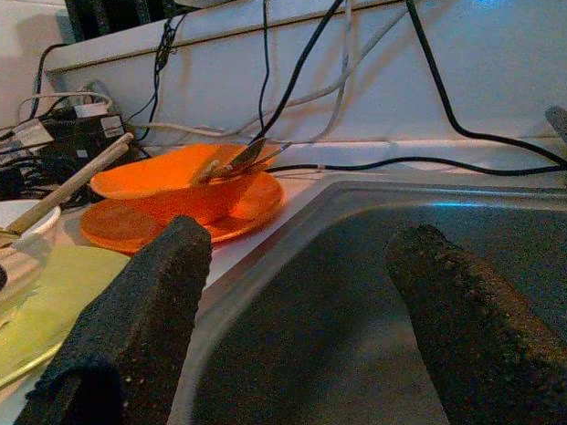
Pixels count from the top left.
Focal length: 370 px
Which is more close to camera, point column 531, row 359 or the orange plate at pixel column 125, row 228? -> Point column 531, row 359
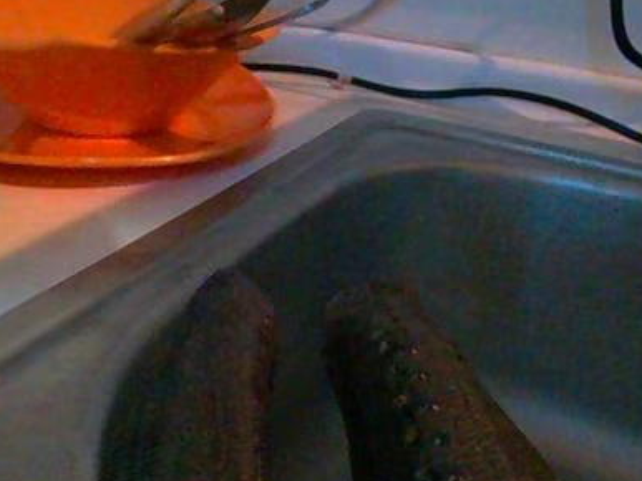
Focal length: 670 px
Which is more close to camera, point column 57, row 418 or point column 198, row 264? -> Point column 57, row 418
